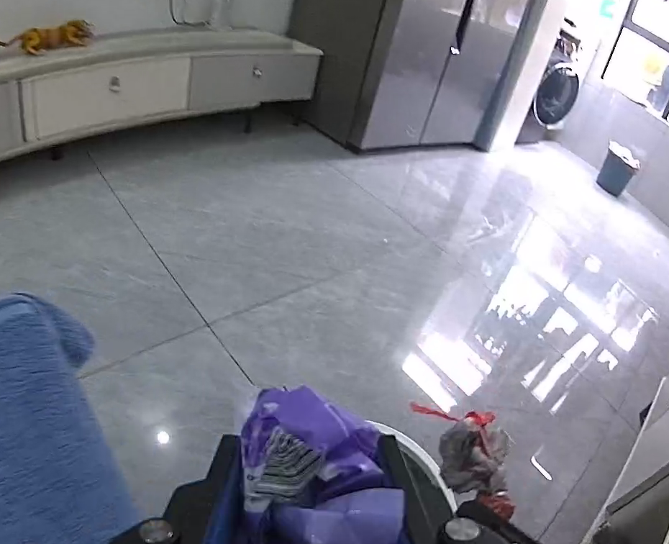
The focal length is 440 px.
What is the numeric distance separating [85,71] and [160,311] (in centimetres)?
87.6

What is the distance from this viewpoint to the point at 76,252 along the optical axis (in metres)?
1.02

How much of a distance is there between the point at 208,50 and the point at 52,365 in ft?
4.86

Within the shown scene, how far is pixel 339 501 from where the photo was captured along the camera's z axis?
8.6cm

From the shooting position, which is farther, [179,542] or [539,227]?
[539,227]

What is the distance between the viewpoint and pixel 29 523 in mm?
176

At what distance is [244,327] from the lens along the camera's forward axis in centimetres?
96.5

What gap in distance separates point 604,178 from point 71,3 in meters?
3.29

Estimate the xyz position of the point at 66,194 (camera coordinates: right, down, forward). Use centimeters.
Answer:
(-83.7, -27.2, 120.1)

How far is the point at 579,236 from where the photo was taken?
191.4cm

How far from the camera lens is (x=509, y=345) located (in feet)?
3.78

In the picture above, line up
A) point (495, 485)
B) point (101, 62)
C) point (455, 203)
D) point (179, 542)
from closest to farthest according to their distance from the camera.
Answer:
1. point (179, 542)
2. point (495, 485)
3. point (101, 62)
4. point (455, 203)

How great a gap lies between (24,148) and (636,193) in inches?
150.86

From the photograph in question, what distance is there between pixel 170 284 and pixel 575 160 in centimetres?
330.2

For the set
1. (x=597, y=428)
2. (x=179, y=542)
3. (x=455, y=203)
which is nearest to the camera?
(x=179, y=542)

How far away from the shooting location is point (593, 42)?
2627mm

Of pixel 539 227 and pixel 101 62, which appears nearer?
pixel 101 62

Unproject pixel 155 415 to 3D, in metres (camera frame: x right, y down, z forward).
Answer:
(-0.332, 0.261, 0.740)

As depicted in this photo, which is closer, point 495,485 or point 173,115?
point 495,485

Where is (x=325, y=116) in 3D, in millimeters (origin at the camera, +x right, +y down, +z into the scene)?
(-33, -687, 1867)

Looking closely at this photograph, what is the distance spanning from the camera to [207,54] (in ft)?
4.66

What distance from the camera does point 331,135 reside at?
1.89 metres

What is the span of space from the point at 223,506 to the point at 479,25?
2138 mm
